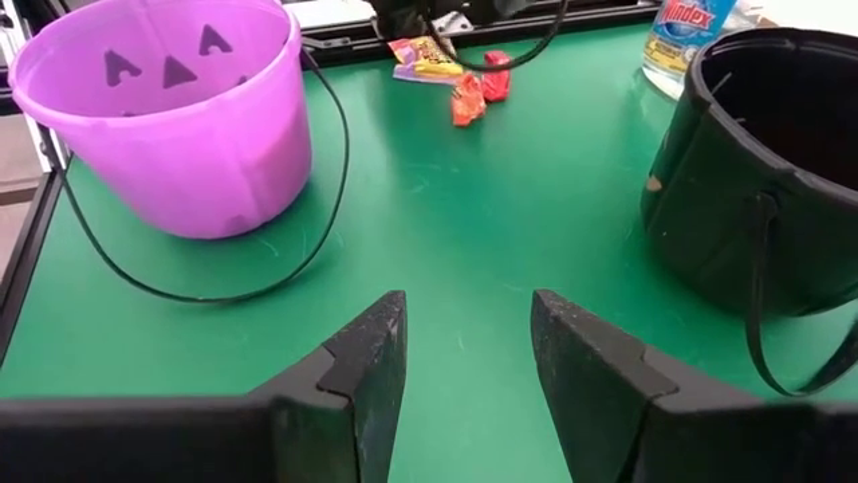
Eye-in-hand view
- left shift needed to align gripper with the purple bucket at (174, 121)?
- Yes.
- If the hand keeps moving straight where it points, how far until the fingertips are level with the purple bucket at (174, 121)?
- 14.7cm.
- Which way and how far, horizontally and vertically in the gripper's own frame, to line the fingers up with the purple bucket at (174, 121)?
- 14.9cm to the left, 3.3cm up.
